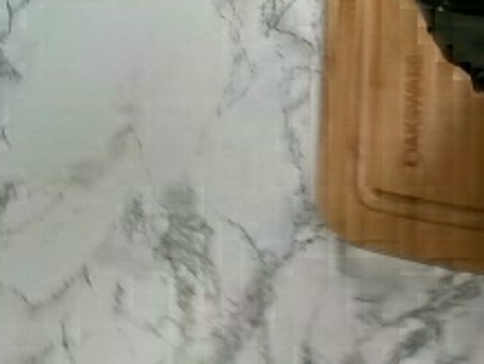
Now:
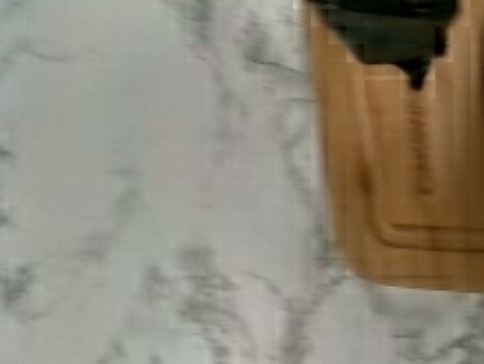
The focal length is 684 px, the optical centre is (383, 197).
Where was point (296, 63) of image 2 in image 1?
[310, 35]
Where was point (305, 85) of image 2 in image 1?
[314, 56]
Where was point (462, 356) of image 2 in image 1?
[418, 326]
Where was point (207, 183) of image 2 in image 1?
[204, 131]
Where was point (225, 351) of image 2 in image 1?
[189, 291]
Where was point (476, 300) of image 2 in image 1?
[439, 275]
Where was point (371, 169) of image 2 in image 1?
[363, 137]
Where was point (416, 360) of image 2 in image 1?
[373, 324]
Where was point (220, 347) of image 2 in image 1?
[186, 286]
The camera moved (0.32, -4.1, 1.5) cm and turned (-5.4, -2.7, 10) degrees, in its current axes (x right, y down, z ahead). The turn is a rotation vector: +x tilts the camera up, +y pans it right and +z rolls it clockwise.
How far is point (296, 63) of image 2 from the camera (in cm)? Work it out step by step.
In image 1: (310, 35)
Lens distortion: small
Without the rotation = (310, 35) rotated by (5.4, 2.7, -10) degrees = (308, -21)
Disparity in y = -21 − 63 = -84 px
Pixels from centre = -21 − 197 = -218 px
Depth = (focal length × move down − pixels from centre × move ahead) ÷ disparity = (684 × (-4.1) − (-218) × 1.5) ÷ (-84) = (-2804.4 − (-327)) ÷ (-84) = -2477.4 ÷ (-84) = 29.5 cm
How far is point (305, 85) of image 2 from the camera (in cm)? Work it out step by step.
In image 1: (314, 56)
Lens distortion: small
Without the rotation = (314, 56) rotated by (5.4, 2.7, -10) degrees = (316, 0)
Disparity in y = 0 − 85 = -85 px
Pixels from centre = 0 − 197 = -197 px
Depth = (focal length × move down − pixels from centre × move ahead) ÷ disparity = (684 × (-4.1) − (-197) × 1.5) ÷ (-85) = (-2804.4 − (-295.5)) ÷ (-85) = -2508.9 ÷ (-85) = 29.5 cm
